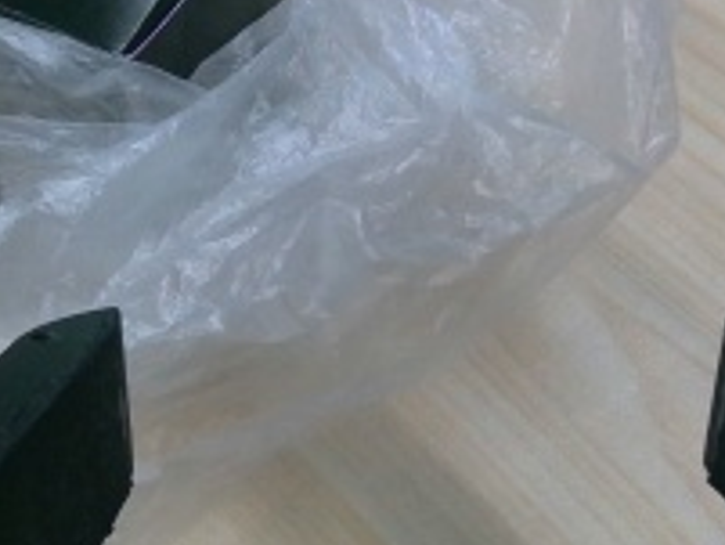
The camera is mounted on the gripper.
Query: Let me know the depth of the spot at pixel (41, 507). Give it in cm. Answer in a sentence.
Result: It's about 6.8 cm away.
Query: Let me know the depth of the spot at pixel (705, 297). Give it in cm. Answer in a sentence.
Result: The spot at pixel (705, 297) sits about 17.4 cm away.
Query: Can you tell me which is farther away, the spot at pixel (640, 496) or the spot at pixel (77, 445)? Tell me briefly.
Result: Farther: the spot at pixel (640, 496)
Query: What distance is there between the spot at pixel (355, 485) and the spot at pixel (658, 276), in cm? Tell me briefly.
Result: Estimated: 8.2 cm.
